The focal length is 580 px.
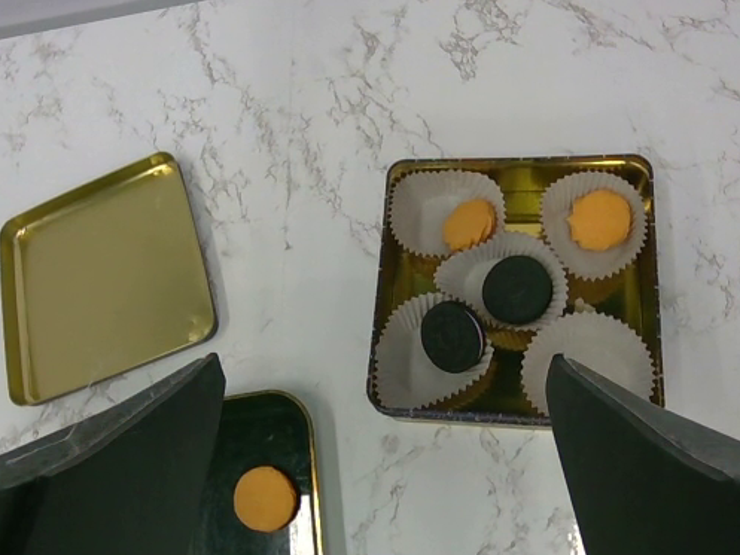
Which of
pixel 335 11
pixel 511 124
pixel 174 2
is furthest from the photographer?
pixel 174 2

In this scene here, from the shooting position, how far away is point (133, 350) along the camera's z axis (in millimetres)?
458

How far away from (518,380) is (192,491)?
0.278 meters

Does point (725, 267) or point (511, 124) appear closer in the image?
point (725, 267)

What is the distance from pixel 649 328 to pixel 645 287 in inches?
1.01

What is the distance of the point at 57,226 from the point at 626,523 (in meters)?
0.534

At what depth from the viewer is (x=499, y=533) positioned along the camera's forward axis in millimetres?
355

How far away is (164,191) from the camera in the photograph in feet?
1.648

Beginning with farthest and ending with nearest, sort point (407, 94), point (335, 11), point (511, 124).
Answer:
point (335, 11), point (407, 94), point (511, 124)

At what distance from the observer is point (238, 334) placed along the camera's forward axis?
0.443 meters

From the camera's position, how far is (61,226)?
51.7cm

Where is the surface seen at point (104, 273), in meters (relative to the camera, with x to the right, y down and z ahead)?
(-0.220, -0.004, 0.489)

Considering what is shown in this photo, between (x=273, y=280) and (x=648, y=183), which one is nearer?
(x=648, y=183)

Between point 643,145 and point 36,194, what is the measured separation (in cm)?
51.8

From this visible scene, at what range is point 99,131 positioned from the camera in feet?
1.790

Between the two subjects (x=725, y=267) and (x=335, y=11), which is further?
(x=335, y=11)

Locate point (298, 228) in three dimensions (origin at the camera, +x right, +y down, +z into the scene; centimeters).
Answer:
(-5.6, -3.8, 46.2)

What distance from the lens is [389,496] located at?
378 millimetres

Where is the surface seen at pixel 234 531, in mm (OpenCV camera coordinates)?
(-91, 171, 388)

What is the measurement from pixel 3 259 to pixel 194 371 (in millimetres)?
463

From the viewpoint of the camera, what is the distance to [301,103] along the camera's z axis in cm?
50.2

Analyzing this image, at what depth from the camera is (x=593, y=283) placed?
367 millimetres

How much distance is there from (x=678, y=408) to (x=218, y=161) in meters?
0.398
